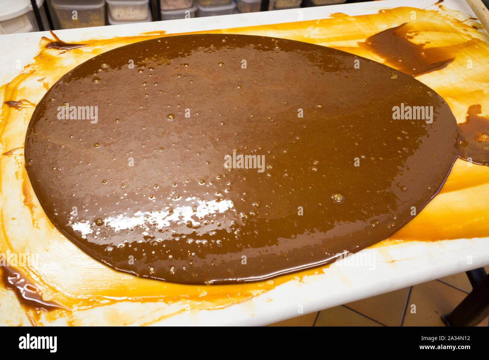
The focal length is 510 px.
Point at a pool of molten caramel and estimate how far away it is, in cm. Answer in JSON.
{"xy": [233, 154], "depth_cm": 109.4}
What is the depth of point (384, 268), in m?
1.00
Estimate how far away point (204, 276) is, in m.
0.96
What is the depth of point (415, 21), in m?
1.48
